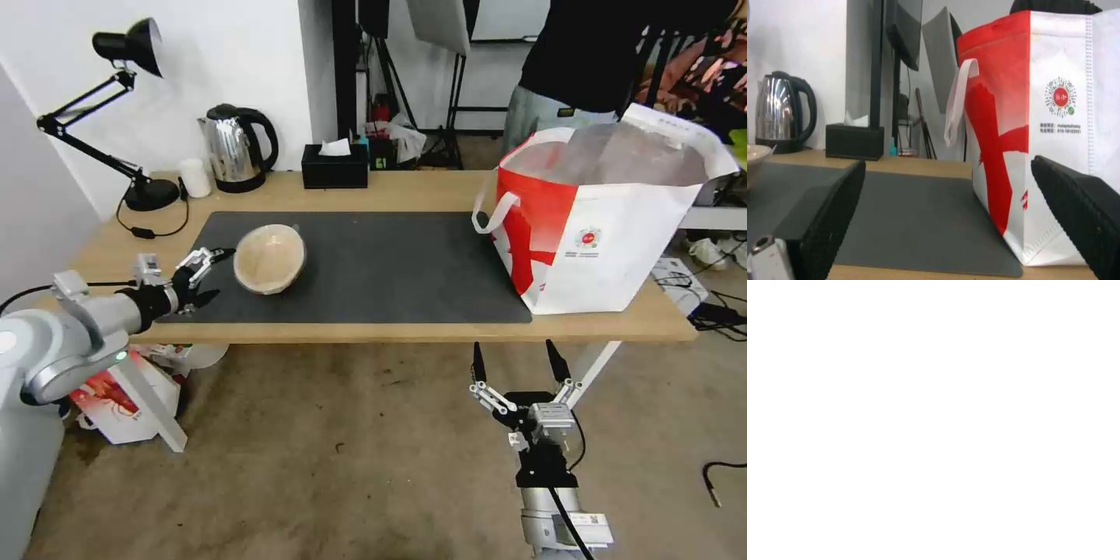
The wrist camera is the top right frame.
Prompt: Can you tell how far the bag at 1066,129 is from the camera?
Response: 29.6 centimetres.

Prompt: How far is the bag at 1066,129 located from point 962,172?
Response: 49.9 centimetres.

Prompt: How far is point 748,101 from where the picture was taken?
Response: 89.2 centimetres.

Prompt: From the camera's point of view, which is nearer: point 931,195 or point 895,252?
Response: Point 895,252.

Prompt: Point 922,118 nearer to the lens than point 962,172? Write 1 for yes and 0 for no.
Response: 0

Prompt: From where this photo was taken, how far away is point 1020,131?
Response: 30.7 centimetres.

